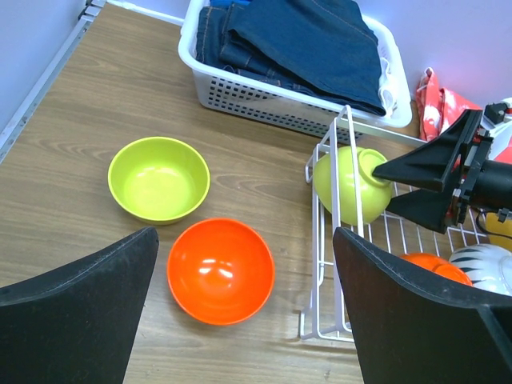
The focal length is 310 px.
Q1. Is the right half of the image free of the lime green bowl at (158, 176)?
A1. yes

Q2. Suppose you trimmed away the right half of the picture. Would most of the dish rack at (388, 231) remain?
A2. no

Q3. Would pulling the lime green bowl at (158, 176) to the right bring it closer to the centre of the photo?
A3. yes

